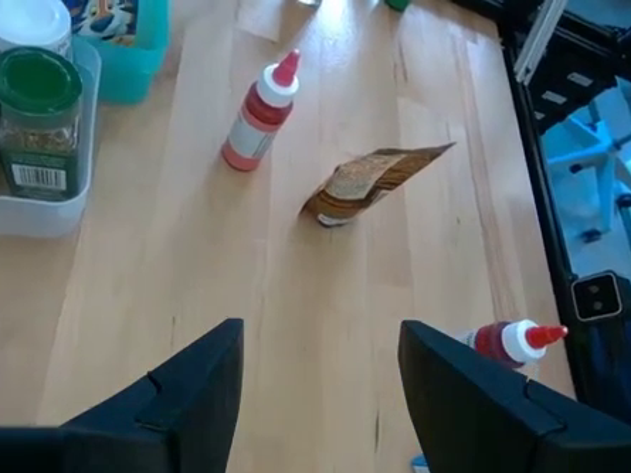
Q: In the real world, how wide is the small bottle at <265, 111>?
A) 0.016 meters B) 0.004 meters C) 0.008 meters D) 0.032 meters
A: D
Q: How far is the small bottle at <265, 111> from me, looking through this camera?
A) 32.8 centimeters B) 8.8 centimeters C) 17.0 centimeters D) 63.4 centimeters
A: A
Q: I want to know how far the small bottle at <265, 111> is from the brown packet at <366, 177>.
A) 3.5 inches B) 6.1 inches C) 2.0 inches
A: A
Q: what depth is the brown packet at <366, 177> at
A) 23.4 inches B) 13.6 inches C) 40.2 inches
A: B
